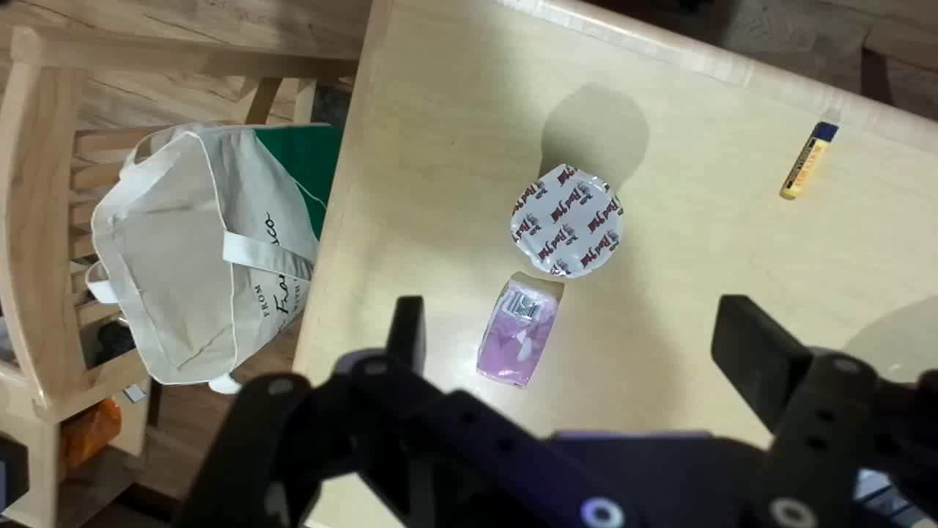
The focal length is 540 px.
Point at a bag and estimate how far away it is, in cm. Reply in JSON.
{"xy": [236, 284], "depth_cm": 61.8}
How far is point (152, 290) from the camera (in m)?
0.705
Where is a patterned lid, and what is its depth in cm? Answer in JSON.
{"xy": [568, 207], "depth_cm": 46.7}
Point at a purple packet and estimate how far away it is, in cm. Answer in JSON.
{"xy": [525, 306], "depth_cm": 57.3}
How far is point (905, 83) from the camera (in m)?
1.076
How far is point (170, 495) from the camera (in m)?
1.965
